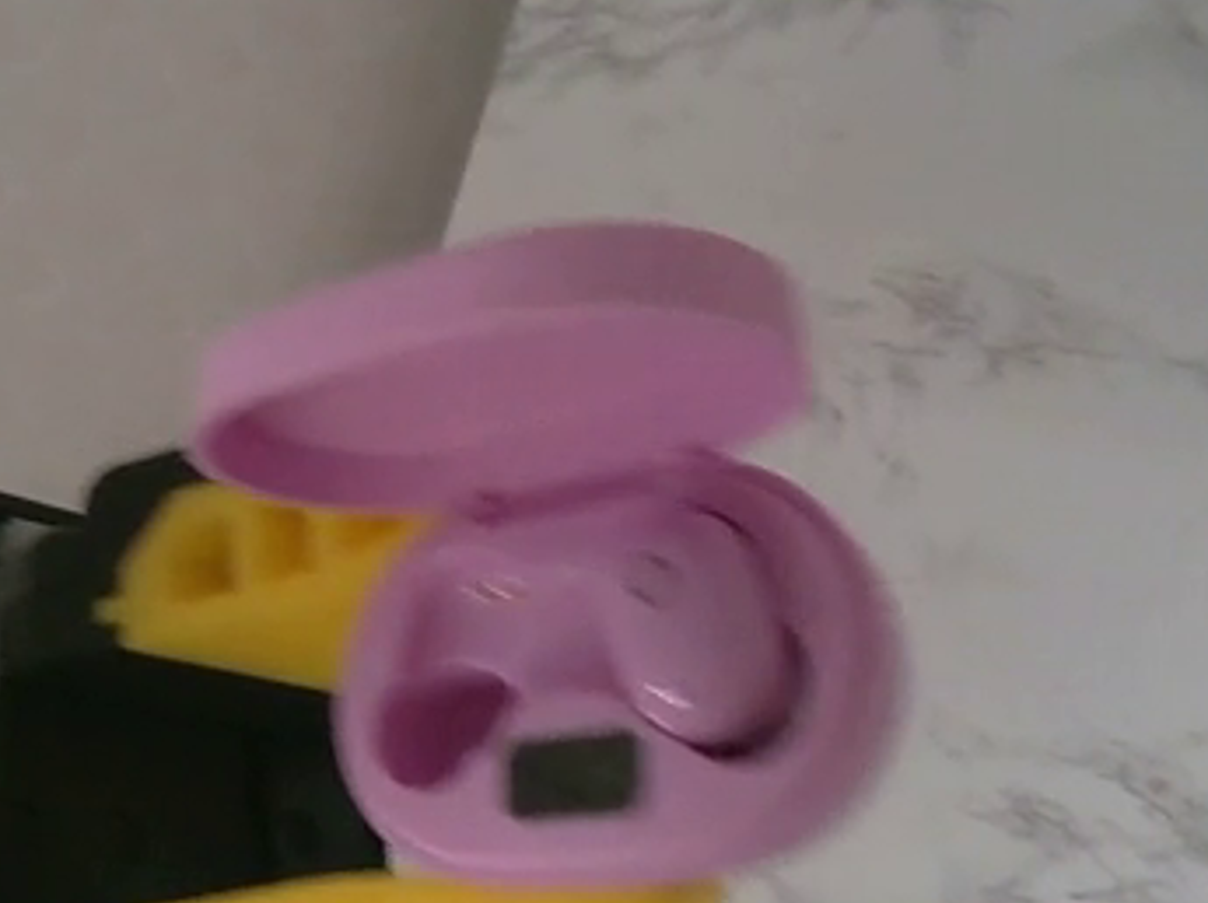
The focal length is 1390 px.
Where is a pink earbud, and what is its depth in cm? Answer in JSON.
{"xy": [688, 614], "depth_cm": 12.2}
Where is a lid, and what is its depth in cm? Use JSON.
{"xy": [526, 362], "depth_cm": 12.0}
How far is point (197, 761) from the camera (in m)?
0.195
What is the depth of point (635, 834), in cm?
12.6
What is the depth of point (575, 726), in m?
0.131
